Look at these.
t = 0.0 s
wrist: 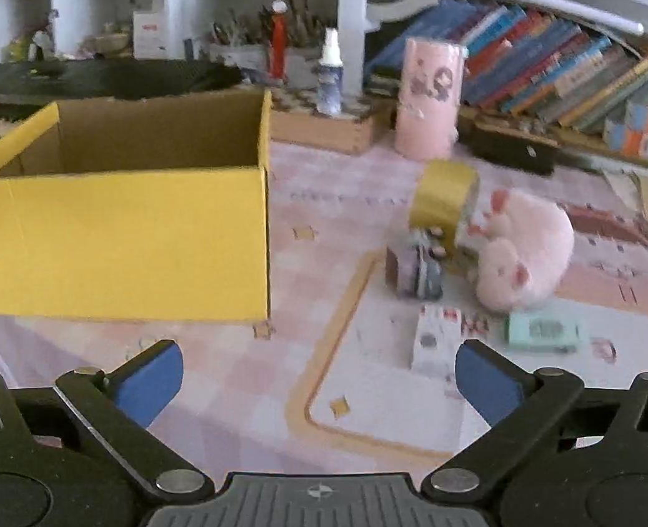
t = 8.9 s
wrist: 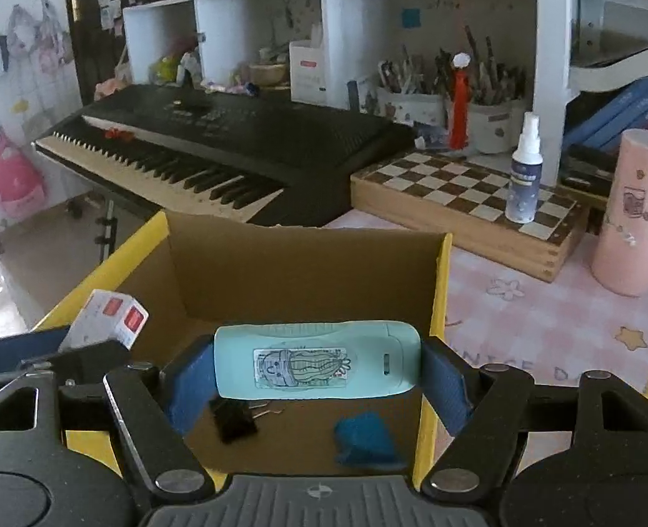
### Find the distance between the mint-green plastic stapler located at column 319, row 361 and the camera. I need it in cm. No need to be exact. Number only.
13

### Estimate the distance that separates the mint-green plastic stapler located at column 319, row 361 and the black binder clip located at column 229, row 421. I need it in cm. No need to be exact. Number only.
22

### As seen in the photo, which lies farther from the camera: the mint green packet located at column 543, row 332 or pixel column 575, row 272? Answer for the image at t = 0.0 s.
pixel column 575, row 272

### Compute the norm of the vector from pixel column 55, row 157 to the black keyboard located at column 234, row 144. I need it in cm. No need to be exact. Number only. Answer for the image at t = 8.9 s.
51

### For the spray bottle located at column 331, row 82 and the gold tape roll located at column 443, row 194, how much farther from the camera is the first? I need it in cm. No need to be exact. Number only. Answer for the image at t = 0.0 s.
22

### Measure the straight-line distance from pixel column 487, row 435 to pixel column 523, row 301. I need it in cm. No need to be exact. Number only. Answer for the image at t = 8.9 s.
40

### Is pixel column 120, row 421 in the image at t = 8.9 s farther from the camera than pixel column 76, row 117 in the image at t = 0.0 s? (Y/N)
N

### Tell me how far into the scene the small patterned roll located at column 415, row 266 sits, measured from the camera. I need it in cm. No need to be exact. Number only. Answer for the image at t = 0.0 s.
35

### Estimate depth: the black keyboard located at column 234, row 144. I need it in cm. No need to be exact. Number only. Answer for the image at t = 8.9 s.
73

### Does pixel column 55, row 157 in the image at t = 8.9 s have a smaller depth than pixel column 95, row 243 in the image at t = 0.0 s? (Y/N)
N

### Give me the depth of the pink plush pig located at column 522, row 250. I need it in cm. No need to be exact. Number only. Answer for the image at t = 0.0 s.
32

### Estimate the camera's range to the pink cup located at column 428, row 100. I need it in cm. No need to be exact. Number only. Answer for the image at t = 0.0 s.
57

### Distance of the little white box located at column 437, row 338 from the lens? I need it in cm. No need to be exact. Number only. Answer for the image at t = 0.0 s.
30

